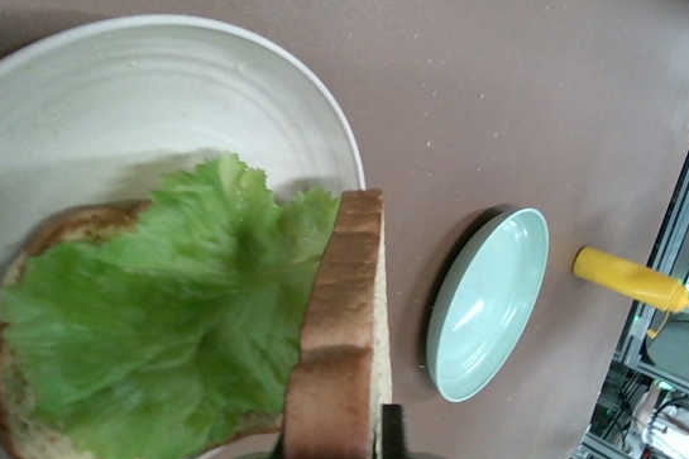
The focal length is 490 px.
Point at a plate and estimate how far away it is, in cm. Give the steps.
Pixel: (493, 280)
Opposite edges: (440, 391), (531, 209)
Size in the image = √((531 - 440)² + (391 - 209)²) = 203 px
Real size ≈ 19.2 cm
Distance from the camera = focal length × real size / size in the image = 490 × 19.2 / 203 = 46.3 cm
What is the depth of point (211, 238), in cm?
19.2
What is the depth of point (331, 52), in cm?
25.5
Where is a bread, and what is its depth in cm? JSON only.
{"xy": [339, 386], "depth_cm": 10.2}
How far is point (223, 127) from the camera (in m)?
0.215
